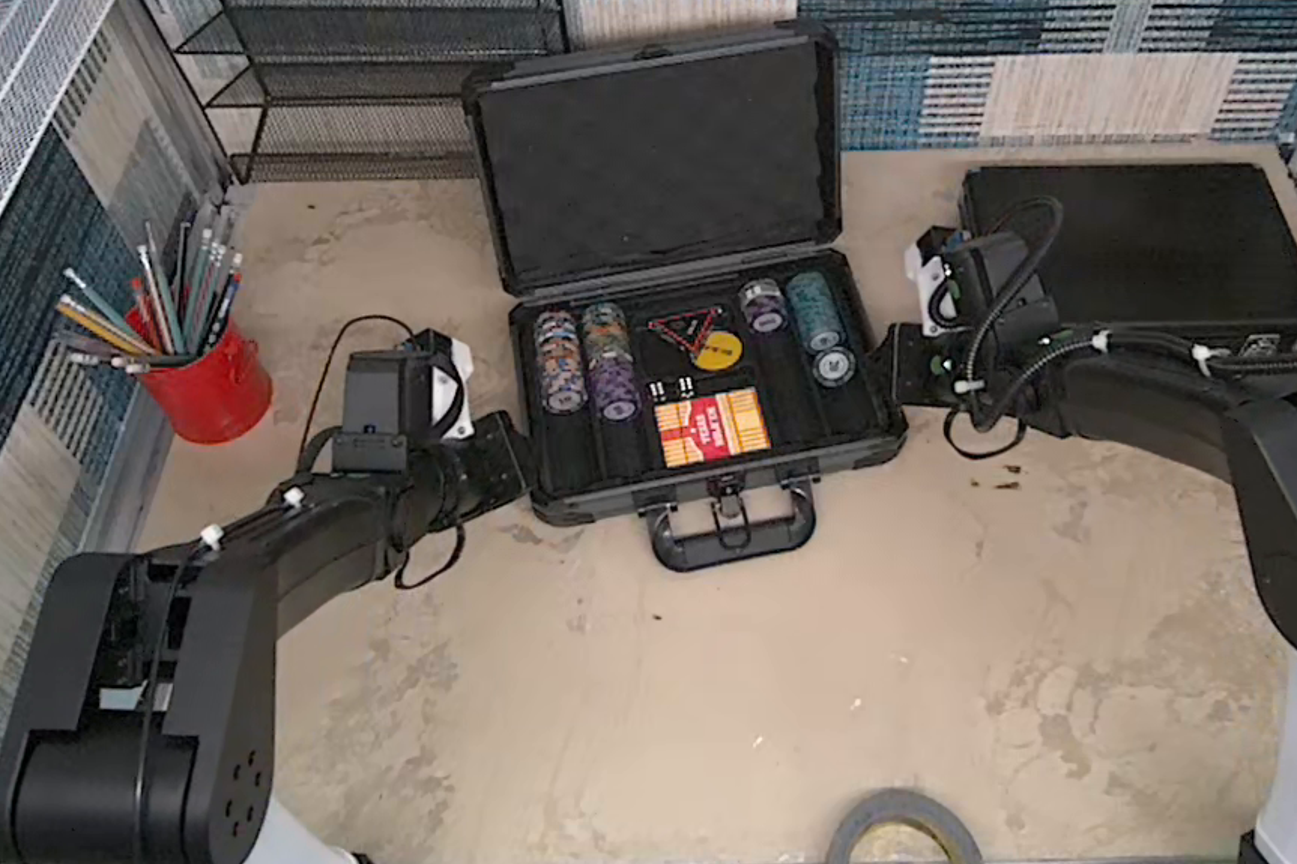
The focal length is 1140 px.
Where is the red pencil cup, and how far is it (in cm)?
(230, 382), 96.6 cm
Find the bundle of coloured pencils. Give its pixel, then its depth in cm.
(179, 302), 98.1 cm
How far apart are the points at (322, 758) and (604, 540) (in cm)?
26.4
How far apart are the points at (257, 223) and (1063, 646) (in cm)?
88.2
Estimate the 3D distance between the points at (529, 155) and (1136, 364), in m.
0.536
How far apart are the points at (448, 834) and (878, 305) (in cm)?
57.2
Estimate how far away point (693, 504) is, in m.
0.961
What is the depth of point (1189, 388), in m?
0.626
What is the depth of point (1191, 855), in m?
0.814
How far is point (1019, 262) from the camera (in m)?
0.812
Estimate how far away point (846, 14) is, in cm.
114.1
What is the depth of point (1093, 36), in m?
1.166
